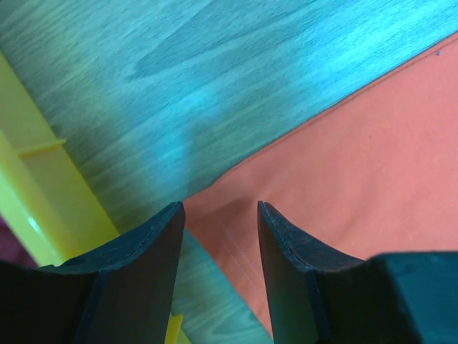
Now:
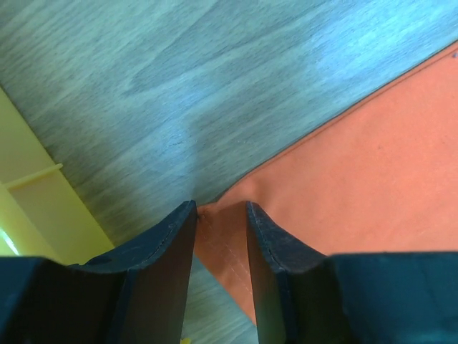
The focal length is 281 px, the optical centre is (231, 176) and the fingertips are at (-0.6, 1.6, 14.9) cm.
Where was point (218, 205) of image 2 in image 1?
[214, 188]
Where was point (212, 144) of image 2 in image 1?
[209, 129]
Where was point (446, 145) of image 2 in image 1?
[430, 137]
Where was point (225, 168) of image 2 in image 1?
[220, 152]
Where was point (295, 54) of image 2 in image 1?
[289, 46]
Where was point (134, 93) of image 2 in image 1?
[137, 78]
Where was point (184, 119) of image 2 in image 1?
[183, 104]
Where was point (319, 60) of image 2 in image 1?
[310, 53]
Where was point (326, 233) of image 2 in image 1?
[318, 217]
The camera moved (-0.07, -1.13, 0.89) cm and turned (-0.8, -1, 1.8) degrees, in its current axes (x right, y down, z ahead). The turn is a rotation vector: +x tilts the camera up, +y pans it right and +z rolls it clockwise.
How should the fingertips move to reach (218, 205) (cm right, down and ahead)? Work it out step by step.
Same point in image 1: (214, 188)
Lens distortion: small
Corrected for the turn = (214, 188) rotated by (0.8, 1, -1.8) degrees = (219, 185)
Shift in y = 185 - 205 = -20 px
Pixels from centre = 185 - 176 = 9 px
Depth = (focal length × move down - pixels from centre × move ahead) / shift = (281 × (-1.13) - 9 × 0.89) / (-20) = (-317.53 - 8.01) / (-20) = -325.54 / (-20) = 16.3 cm
Right of the camera = (x - centre x) × depth / focal length = (218 - 231) × 16.3 / 281 = -0.8 cm
Down from the camera = (y - centre y) × depth / focal length = (205 - 176) × 16.3 / 281 = 1.7 cm
From the fingertips = (right, down, depth) - fingertips = (-0.8, 1.7, 16.3) - (-0.6, 1.6, 14.9) = (-0.2, 0.1, 1.4) cm
Between the fingers? maybe
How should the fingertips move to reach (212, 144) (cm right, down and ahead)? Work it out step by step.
Same point in image 1: (209, 129)
Lens distortion: small
Corrected for the turn = (209, 129) rotated by (0.8, 1, -1.8) degrees = (212, 126)
Shift in y = 126 - 144 = -18 px
Pixels from centre = 126 - 176 = -50 px
Depth = (focal length × move down - pixels from centre × move ahead) / shift = (281 × (-1.13) - (-50) × 0.89) / (-18) = (-317.53 - (-44.5)) / (-18) = -273.03 / (-18) = 15.2 cm
Right of the camera = (x - centre x) × depth / focal length = (212 - 231) × 15.2 / 281 = -1.0 cm
Down from the camera = (y - centre y) × depth / focal length = (144 - 176) × 15.2 / 281 = -1.7 cm
From the fingertips = (right, down, depth) - fingertips = (-1.0, -1.7, 15.2) - (-0.6, 1.6, 14.9) = (-0.4, -3.3, 0.3) cm
Between the fingers? no
